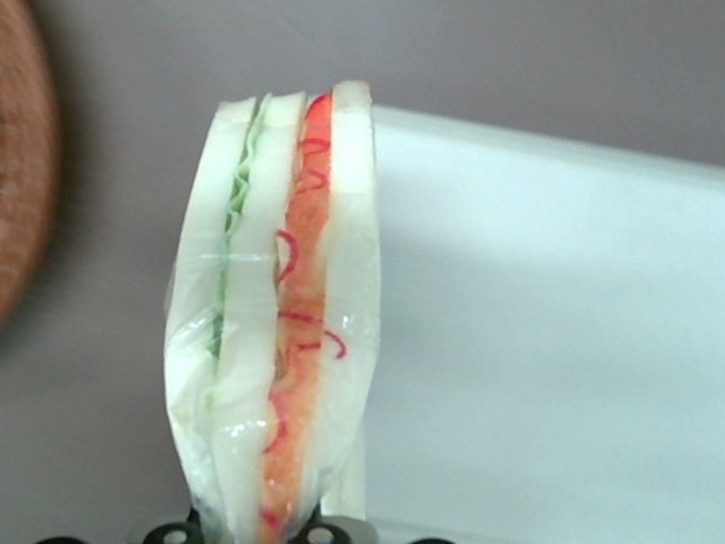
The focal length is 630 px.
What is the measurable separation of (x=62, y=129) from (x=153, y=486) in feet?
0.735

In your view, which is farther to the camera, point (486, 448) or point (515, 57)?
point (486, 448)

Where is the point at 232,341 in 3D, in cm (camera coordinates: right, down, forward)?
(-2.8, 1.5, 13.4)

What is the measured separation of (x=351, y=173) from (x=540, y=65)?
0.714ft

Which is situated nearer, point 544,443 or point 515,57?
point 515,57

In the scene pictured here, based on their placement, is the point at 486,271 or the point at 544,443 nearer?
the point at 486,271

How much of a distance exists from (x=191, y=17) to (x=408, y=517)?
31.9cm

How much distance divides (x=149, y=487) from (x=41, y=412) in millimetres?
82

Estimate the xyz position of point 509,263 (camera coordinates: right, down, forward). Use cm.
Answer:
(8.1, -0.5, 36.1)

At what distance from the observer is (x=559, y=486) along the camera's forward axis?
39.5cm

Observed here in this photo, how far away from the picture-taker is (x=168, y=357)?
0.133 metres

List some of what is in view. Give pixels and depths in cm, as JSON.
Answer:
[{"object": "sandwich", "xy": [274, 359], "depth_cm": 13.2}]

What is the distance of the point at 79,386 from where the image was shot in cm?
37.2

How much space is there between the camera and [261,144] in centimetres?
16.8

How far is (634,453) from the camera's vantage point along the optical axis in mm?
391

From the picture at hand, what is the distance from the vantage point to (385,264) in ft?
1.177

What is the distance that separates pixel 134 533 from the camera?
0.397 m

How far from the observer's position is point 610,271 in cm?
36.4
